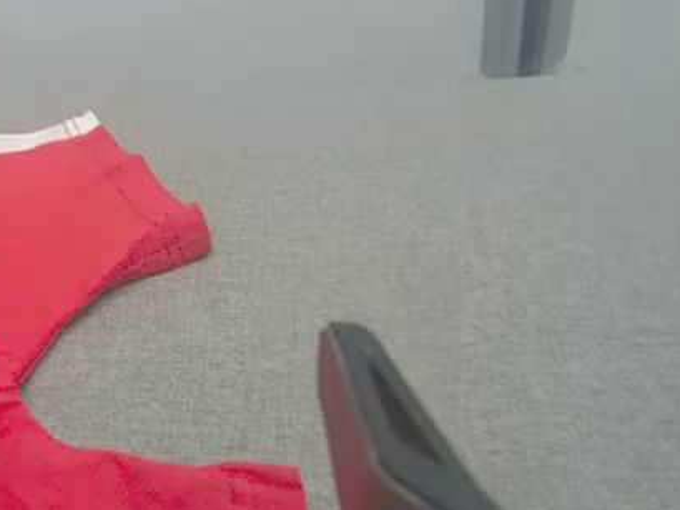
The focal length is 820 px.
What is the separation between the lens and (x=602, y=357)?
0.254 metres

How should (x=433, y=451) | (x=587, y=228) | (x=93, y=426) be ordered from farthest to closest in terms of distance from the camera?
1. (x=587, y=228)
2. (x=93, y=426)
3. (x=433, y=451)

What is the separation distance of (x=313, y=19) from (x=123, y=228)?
436mm

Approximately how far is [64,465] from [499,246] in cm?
16.6

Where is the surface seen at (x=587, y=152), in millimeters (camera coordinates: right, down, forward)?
(95, -41, 359)

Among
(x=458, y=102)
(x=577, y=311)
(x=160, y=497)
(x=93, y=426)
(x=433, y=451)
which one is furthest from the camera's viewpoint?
(x=458, y=102)

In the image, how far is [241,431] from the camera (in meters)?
0.224

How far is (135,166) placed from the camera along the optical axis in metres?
0.341

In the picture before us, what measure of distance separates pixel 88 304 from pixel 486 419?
0.424 ft

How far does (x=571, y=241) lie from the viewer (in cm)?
30.2

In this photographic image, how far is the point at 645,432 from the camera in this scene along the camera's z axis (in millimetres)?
232

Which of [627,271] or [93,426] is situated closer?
[93,426]

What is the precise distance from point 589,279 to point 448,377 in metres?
0.067

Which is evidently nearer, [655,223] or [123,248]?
[123,248]

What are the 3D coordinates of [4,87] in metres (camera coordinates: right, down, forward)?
(-0.298, -0.152, 0.695)

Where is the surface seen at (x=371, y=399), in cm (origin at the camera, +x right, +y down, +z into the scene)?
(0.3, 1.6, 9.4)

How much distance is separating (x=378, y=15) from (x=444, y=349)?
0.486 meters

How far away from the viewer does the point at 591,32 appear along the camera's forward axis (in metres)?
0.714

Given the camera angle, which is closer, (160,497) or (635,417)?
(160,497)

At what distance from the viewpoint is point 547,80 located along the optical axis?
42.3 centimetres

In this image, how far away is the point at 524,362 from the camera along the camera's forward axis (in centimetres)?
25.1

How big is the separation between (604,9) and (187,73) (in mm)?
331

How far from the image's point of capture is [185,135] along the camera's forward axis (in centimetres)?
38.2
